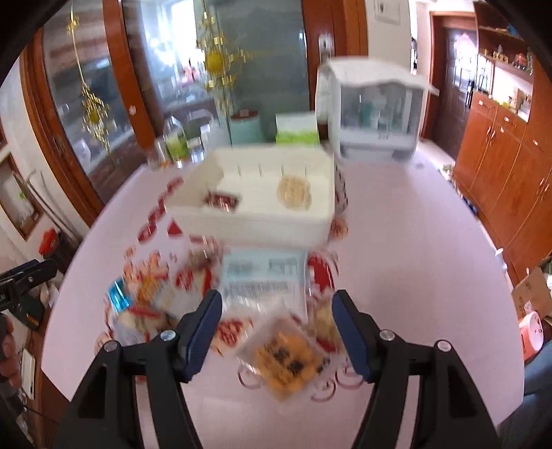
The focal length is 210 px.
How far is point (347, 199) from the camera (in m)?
0.457
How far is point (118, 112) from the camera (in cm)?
118.5
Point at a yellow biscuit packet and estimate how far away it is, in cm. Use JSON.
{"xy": [286, 363], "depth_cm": 21.2}
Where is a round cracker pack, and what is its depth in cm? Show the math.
Position in the image: (294, 192)
Endpoints: (276, 192), (310, 192)
Size in the image = 310 − 276 = 34 px
Physical size ≈ 7.4 cm
Distance = focal length × physical size ÷ size in the image = 210 × 7.4 ÷ 34 = 45.7 cm
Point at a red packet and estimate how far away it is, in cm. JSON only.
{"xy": [223, 201], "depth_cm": 47.5}
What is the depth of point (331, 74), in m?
0.412
